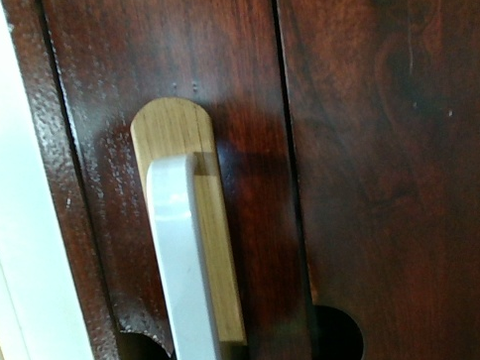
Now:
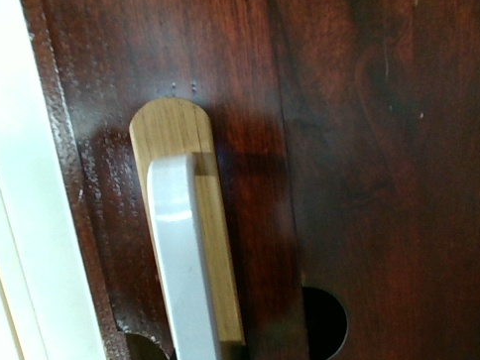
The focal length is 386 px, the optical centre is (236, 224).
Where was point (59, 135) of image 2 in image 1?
[43, 137]
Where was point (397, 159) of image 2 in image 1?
[421, 162]
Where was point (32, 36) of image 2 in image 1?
[11, 27]
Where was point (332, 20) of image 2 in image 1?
[349, 5]
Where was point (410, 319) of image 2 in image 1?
[434, 341]
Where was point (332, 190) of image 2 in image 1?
[348, 198]
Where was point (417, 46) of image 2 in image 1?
[446, 34]
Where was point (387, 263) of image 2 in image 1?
[409, 279]
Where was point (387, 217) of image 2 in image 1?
[409, 228]
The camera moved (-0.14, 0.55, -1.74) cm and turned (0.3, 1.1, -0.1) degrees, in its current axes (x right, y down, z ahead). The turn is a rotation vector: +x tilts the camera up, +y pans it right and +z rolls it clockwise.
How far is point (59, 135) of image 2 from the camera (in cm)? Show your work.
In image 1: (43, 137)
Lens distortion: small
Without the rotation = (43, 137) rotated by (-0.3, -1.1, 0.1) degrees = (34, 138)
Parallax in x = 34 − 59 = -25 px
Pixels from centre = 34 − 236 = -202 px
Depth = (focal length × move right − pixels from centre × move ahead) ÷ parallax = (386 × (-0.14) − (-202) × (-1.74)) ÷ (-25) = (-54.04 − 351.48) ÷ (-25) = -405.52 ÷ (-25) = 16.2 cm
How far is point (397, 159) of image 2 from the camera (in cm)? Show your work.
In image 1: (421, 162)
Lens distortion: small
Without the rotation = (421, 162) rotated by (-0.3, -1.1, 0.1) degrees = (412, 165)
Parallax in x = 412 − 397 = 15 px
Pixels from centre = 412 − 236 = 176 px
Depth = (focal length × move right − pixels from centre × move ahead) ÷ parallax = (386 × (-0.14) − 176 × (-1.74)) ÷ 15 = (-54.04 − (-306.24)) ÷ 15 = 252.2 ÷ 15 = 16.8 cm
